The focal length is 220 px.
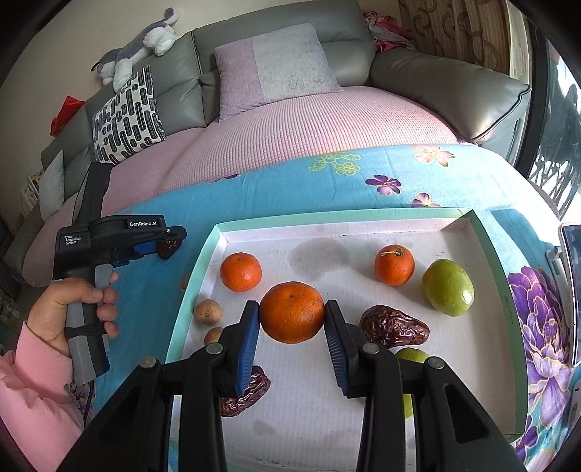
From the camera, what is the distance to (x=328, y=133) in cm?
39.0

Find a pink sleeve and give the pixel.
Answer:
(42, 378)

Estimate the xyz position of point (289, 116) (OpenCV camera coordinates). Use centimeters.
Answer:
(0.1, -32.0, 46.7)

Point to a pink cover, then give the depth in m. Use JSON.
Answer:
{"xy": [309, 120], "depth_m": 0.425}

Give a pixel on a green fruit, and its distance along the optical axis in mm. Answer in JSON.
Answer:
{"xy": [449, 292], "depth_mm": 134}

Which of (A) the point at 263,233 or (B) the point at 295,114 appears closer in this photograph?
(A) the point at 263,233

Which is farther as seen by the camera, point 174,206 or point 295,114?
point 295,114

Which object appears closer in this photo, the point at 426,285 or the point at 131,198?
the point at 426,285

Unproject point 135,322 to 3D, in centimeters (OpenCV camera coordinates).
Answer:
(-18.9, 9.0, 21.6)

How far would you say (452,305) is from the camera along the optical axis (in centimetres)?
13.2

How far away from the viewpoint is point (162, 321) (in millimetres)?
212

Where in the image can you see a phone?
[570,291]

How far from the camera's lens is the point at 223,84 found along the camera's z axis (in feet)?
1.912

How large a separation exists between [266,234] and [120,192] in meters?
0.559

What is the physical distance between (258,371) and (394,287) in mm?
133

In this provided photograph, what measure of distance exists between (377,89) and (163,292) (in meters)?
0.828

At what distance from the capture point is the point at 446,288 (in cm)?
13.6

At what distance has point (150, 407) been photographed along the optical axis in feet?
0.143

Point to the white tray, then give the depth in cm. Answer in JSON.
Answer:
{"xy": [327, 218], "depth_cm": 21.8}

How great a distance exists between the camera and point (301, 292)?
11.2 cm

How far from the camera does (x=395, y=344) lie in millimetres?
133

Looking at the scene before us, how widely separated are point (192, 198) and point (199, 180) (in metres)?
0.102

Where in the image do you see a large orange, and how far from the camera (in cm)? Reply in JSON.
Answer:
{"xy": [292, 312], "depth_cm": 10.6}
